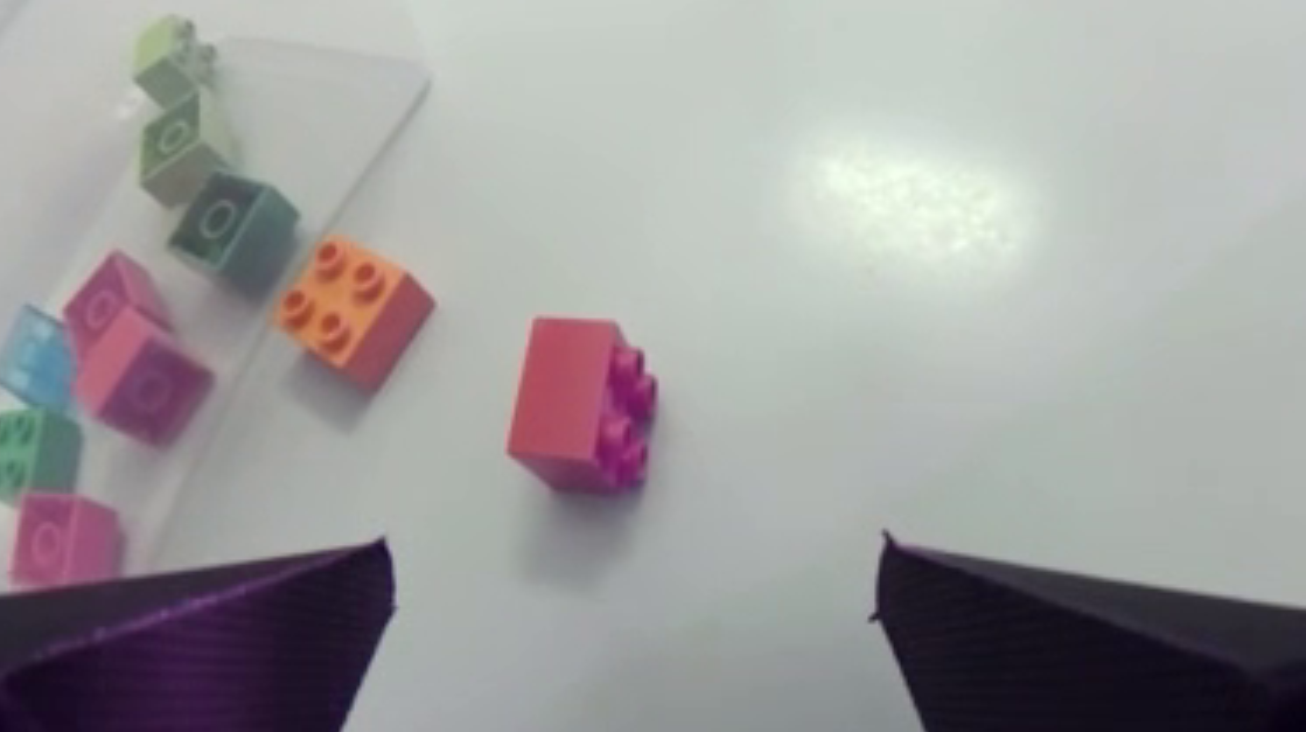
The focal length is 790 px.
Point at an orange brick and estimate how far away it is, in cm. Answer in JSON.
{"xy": [358, 306], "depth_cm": 20.0}
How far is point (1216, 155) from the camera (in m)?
0.18
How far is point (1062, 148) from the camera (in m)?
0.20
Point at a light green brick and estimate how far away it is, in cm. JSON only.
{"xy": [187, 152], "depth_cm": 17.5}
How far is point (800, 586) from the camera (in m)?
0.17
